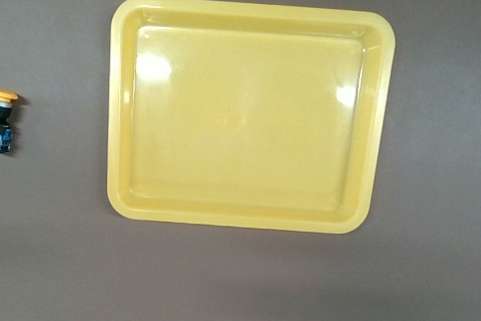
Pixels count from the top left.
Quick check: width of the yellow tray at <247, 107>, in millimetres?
about 336 millimetres

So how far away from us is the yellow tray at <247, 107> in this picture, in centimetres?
about 49.0 centimetres

